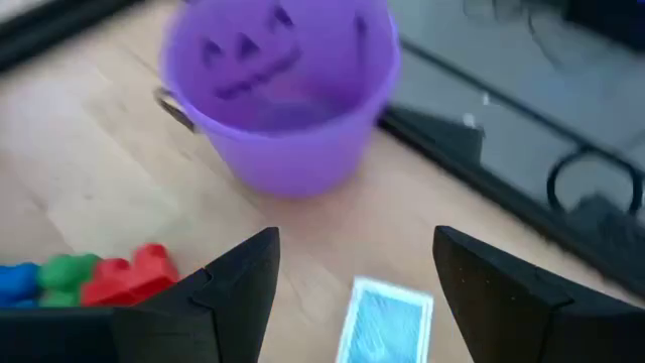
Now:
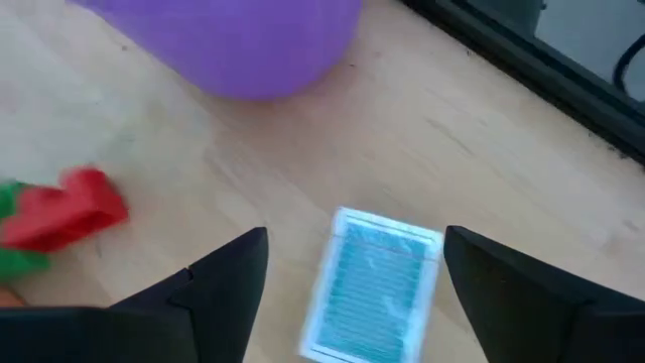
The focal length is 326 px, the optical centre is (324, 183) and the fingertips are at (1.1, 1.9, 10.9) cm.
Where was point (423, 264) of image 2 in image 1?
[421, 321]
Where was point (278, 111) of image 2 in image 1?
[306, 206]
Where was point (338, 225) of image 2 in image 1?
[355, 291]
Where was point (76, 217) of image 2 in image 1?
[143, 282]
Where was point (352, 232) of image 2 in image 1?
[366, 295]
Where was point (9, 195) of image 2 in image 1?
[87, 264]
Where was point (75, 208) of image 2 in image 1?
[143, 275]
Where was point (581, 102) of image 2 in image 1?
[518, 206]
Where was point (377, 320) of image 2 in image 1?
out of view
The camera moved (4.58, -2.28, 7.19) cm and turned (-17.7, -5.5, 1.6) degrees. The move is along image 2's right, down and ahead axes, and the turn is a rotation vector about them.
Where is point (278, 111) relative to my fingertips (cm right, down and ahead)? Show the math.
In image 1: (306, 206)
Lens distortion: small
Without the rotation = (306, 206) rotated by (17.7, 5.5, -1.6) degrees = (337, 104)
Disparity in x = 337 - 278 = 59 px
Pixels from centre = 337 - 324 = 13 px
Depth = (focal length × move right - pixels from centre × move ahead) / disparity = (326 × 4.58 - 13 × 7.19) / 59 = (1493.08 - 93.47) / 59 = 1399.61 / 59 = 23.7 cm
Right of the camera = (x - centre x) × depth / focal length = (278 - 324) × 23.7 / 326 = -3.3 cm
Down from the camera = (y - centre y) × depth / focal length = (111 - 183) × 23.7 / 326 = -5.2 cm
Offset = (right, down, depth) - fingertips = (-3.3, -5.2, 23.7) - (1.1, 1.9, 10.9) = (-4.4, -7.1, 12.8) cm
Between the fingers? no
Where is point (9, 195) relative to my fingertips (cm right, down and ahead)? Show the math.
In image 1: (87, 264)
Lens distortion: small
Without the rotation = (87, 264) rotated by (17.7, 5.5, -1.6) degrees = (139, 165)
Disparity in x = 139 - 9 = 130 px
Pixels from centre = 139 - 324 = -185 px
Depth = (focal length × move right - pixels from centre × move ahead) / disparity = (326 × 4.58 - (-185) × 7.19) / 130 = (1493.08 - (-1330.15)) / 130 = 2823.23 / 130 = 21.7 cm
Right of the camera ≈ -21.2 cm
Down from the camera ≈ 0.8 cm
Offset = (right, down, depth) - fingertips = (-21.2, 0.8, 21.7) - (1.1, 1.9, 10.9) = (-22.3, -1.1, 10.8) cm
Between the fingers? no
